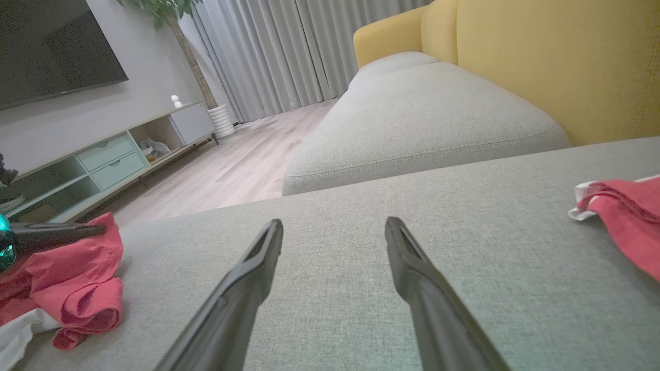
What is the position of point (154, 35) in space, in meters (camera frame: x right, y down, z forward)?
(-1.894, -1.846, 2.658)

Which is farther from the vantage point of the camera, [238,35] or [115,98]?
[238,35]

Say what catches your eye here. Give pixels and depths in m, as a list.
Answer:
- yellow backrest [557, 67]: 0.479 m
- television [52, 47]: 1.693 m

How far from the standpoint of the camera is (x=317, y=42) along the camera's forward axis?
10.220 feet

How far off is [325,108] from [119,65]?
77.54 inches

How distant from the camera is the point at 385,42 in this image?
7.537 ft

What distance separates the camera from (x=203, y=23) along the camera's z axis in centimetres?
321.0

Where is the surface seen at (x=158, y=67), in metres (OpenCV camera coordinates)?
(-1.848, -1.495, 2.664)

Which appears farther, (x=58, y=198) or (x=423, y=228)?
(x=58, y=198)

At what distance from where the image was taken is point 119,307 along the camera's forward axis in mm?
213

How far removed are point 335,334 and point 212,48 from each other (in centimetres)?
418.7

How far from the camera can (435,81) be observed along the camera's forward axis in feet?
2.582

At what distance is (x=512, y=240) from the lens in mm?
177

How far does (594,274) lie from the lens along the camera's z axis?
0.458 ft

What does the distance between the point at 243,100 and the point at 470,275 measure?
405.3cm

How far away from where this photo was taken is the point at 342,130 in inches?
24.04

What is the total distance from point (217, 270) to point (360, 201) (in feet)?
0.533

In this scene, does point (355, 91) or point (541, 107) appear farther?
point (355, 91)
